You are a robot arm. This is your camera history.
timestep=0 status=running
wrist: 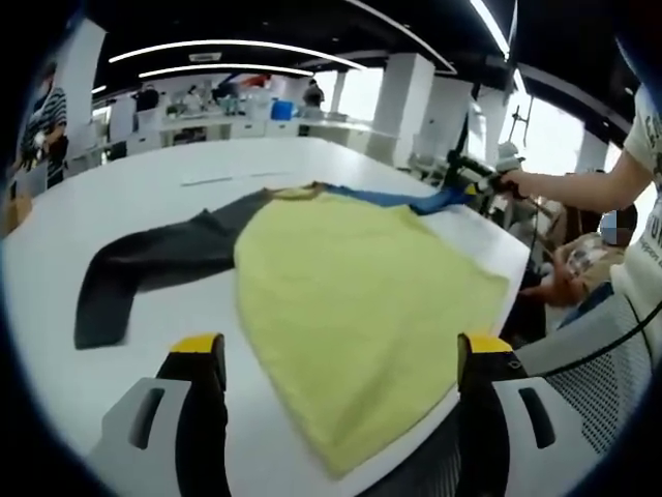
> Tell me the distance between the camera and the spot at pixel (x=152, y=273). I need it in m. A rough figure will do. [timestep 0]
0.19
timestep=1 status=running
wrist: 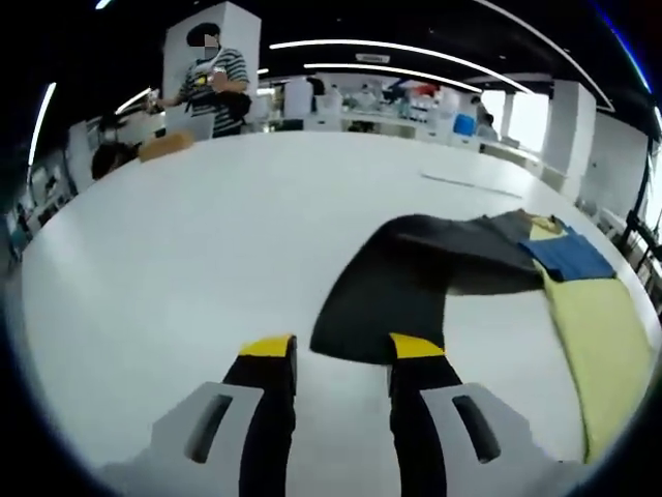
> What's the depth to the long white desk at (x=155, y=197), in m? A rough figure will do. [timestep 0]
0.34
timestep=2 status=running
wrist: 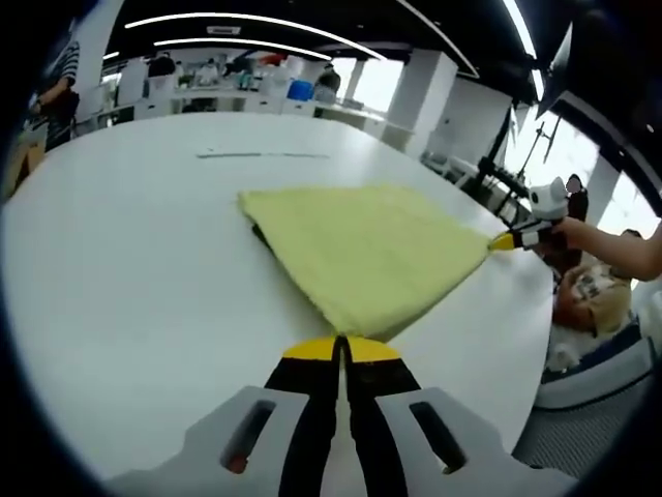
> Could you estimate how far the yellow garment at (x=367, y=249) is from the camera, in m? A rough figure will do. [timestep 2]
0.22
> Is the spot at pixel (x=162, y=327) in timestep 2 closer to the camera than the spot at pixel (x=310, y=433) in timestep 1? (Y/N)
N
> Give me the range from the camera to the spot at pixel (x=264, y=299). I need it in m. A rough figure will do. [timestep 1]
0.17
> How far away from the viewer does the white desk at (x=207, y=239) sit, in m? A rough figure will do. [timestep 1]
0.24
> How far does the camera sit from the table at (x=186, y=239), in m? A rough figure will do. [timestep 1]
0.24
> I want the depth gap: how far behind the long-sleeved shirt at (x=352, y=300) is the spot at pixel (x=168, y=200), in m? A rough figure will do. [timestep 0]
0.11
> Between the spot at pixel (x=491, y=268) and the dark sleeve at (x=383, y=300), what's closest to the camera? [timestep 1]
dark sleeve at (x=383, y=300)
